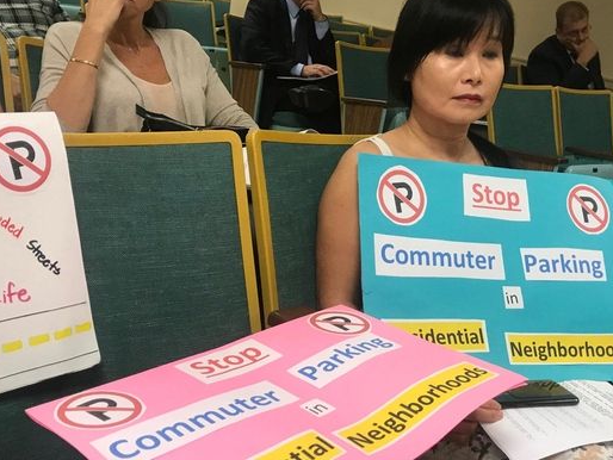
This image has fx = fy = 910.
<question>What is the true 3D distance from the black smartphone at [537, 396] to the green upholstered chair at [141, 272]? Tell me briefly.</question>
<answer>Roughly 62cm.</answer>
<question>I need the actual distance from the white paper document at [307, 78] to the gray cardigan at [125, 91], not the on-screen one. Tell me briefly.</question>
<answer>Roughly 179cm.</answer>
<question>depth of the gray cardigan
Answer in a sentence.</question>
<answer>The gray cardigan sits about 193cm away.</answer>
